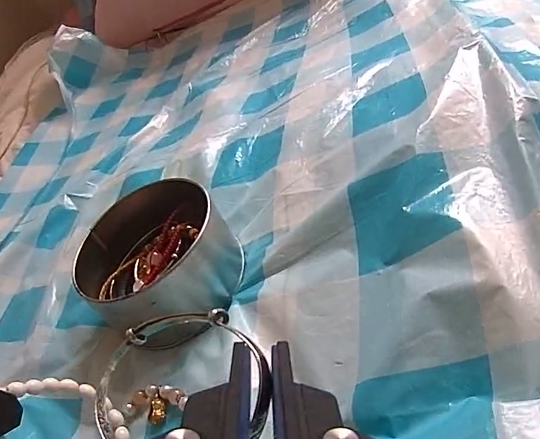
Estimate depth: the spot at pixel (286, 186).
27.9 cm

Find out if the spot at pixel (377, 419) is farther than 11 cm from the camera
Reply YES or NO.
YES

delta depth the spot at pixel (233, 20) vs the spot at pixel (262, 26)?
9.7 cm

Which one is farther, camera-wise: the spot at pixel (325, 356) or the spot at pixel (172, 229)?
the spot at pixel (172, 229)

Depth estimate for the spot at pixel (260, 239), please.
25.8 cm

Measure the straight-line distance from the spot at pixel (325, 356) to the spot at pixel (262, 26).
59.6 cm

